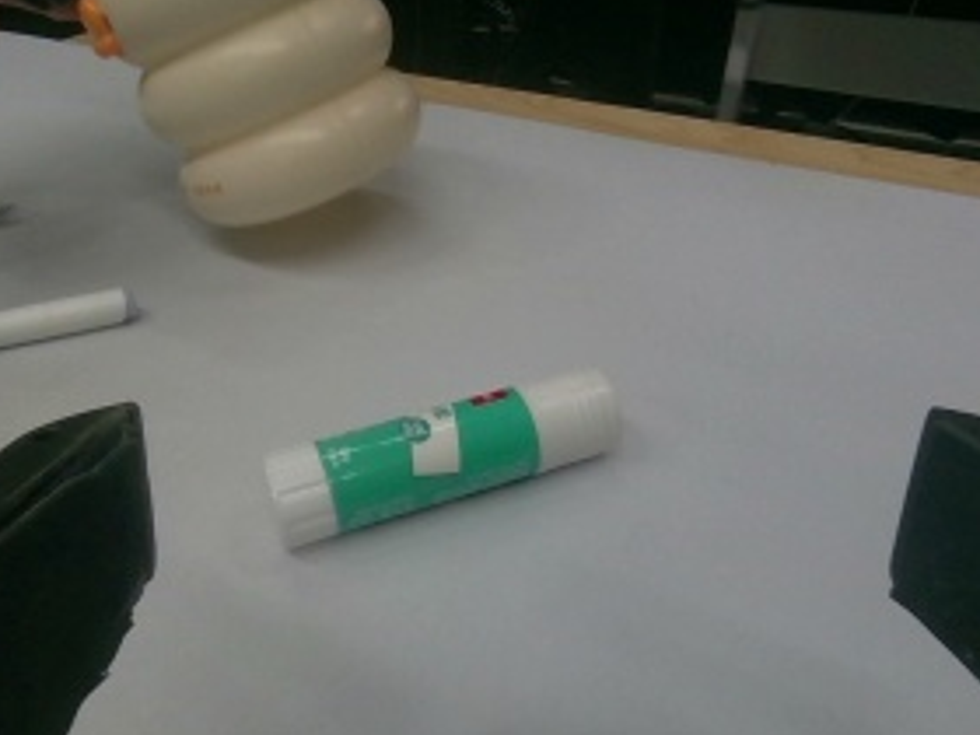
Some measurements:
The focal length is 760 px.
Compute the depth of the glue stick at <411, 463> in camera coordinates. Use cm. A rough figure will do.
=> It's about 19 centimeters away.
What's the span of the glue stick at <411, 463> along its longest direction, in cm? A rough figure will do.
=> Best guess, 9 centimeters.
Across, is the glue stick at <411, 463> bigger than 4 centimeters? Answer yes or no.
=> No.
